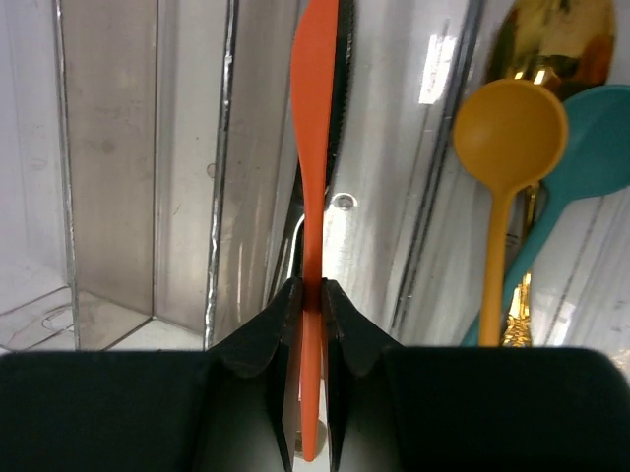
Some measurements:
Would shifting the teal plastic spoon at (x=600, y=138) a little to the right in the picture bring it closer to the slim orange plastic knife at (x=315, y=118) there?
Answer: no
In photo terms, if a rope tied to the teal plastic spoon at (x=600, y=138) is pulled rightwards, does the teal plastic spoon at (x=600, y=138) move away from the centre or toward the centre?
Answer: away from the centre
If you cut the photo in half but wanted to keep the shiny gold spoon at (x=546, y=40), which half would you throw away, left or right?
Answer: left
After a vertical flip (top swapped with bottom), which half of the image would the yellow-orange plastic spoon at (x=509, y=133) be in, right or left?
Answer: right
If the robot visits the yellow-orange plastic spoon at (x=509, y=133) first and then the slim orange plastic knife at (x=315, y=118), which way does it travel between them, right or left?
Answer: left
